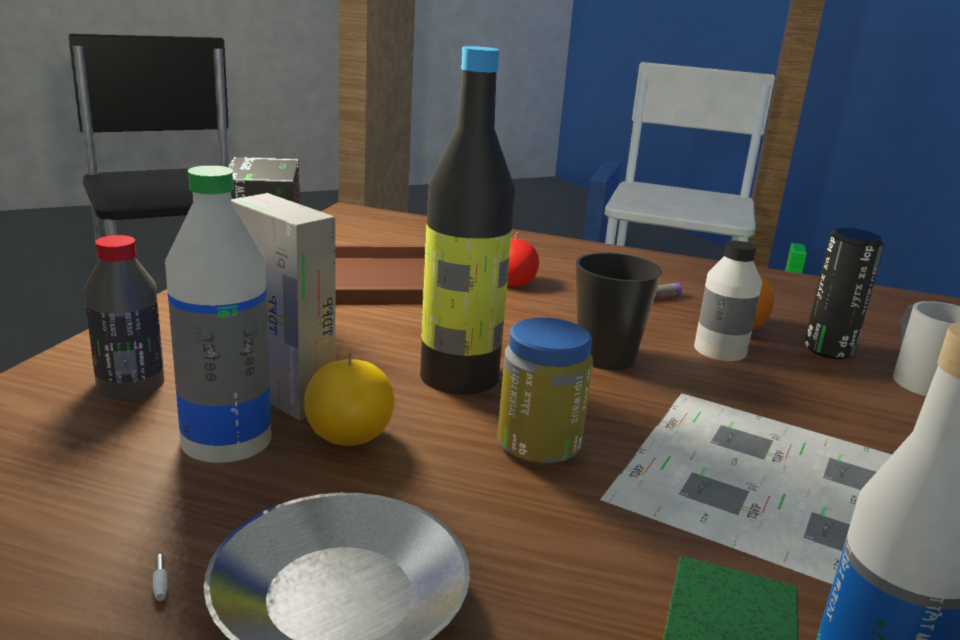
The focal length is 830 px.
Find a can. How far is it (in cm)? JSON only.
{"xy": [843, 292], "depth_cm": 86.1}
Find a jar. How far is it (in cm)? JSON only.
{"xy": [545, 390], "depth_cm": 62.8}
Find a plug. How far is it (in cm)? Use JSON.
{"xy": [160, 580], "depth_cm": 49.9}
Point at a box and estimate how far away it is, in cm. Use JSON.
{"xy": [295, 292], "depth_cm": 65.3}
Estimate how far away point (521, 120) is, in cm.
463.3
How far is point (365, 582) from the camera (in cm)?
51.5
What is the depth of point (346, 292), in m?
0.93
